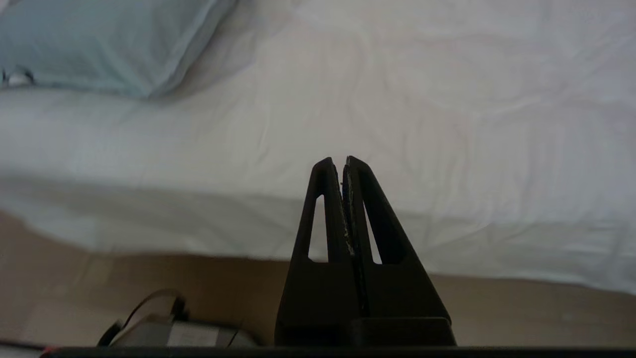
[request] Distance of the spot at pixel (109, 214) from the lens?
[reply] Depth: 0.600m.
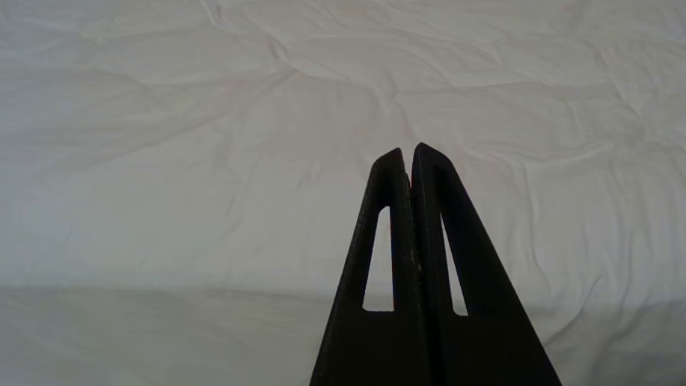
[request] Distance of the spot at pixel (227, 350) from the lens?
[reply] Depth: 0.496m.
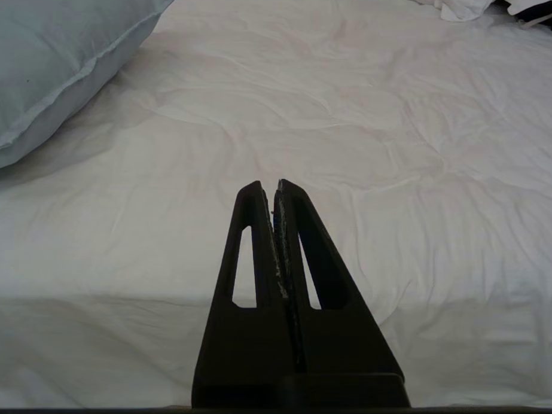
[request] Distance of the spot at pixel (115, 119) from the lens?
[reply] Depth: 0.599m.
